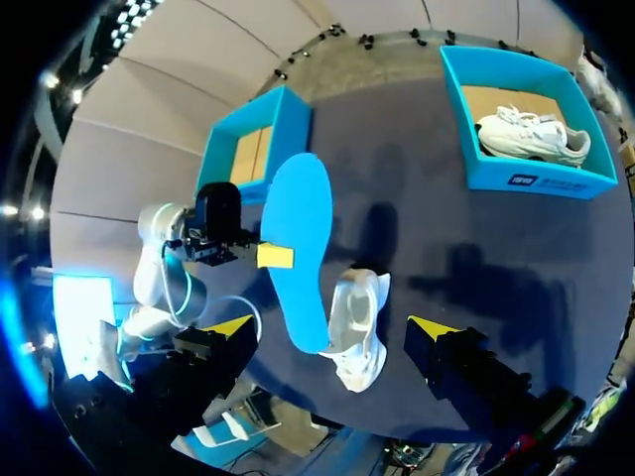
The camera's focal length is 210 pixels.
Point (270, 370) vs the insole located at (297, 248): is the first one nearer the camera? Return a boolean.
False

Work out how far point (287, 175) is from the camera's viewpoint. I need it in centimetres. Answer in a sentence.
From where the picture was taken, point (287, 175) is about 22.6 cm away.

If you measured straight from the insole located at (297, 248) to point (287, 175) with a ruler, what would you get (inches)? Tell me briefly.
Straight-line distance, the insole located at (297, 248) to point (287, 175): 3.3 in.

